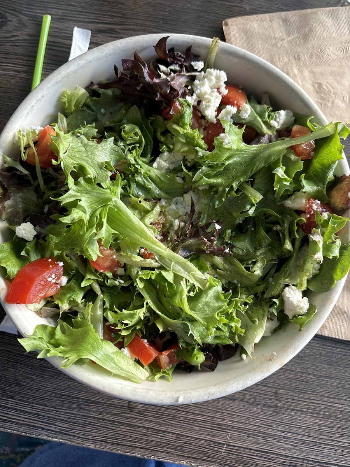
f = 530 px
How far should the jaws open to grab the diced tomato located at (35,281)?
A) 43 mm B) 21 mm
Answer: B
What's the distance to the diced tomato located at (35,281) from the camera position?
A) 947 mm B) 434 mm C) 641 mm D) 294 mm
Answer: D
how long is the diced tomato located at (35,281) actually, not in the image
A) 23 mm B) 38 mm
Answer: B
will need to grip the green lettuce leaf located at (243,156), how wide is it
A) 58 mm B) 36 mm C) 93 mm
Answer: B
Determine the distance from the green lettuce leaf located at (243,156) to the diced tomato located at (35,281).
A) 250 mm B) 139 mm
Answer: B
